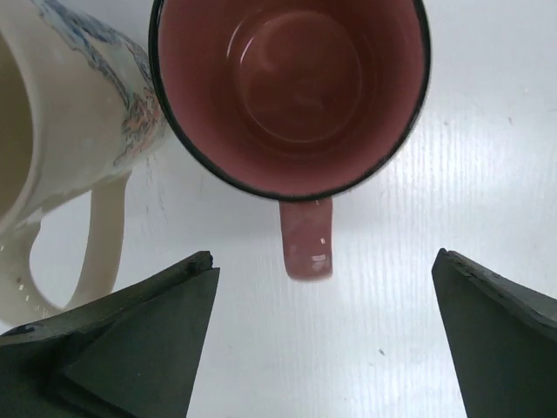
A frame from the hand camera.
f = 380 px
Does the mug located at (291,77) fall short of being as close to the camera as the handle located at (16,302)?
Answer:
yes
Is the gripper's right side, from the camera's view, the side facing the handle?
Answer:
no
If this picture were projected onto a screen, which side would the handle be on for the audience in front: right or left?
Answer:
left
If the true camera distance of the mug were mistakenly recorded as the distance of the handle, would the recorded value for the handle be too high or too low?
Answer:
too high
